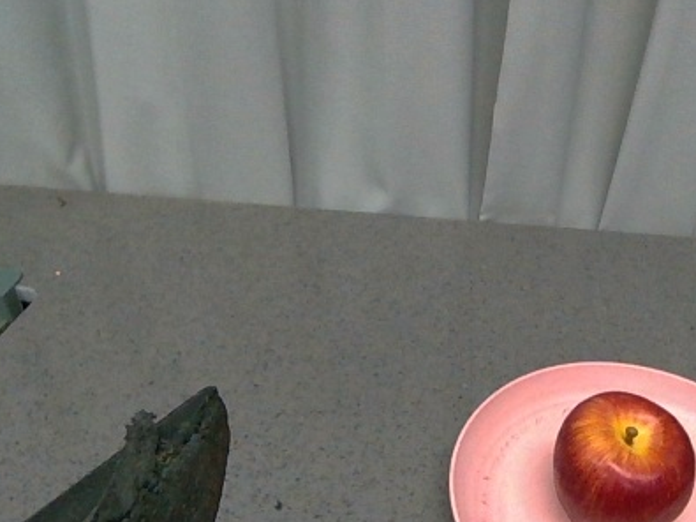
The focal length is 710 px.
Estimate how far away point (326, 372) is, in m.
0.539
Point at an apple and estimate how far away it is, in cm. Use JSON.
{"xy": [621, 450], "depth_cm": 38.5}
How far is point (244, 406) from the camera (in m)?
0.503
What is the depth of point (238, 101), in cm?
71.1
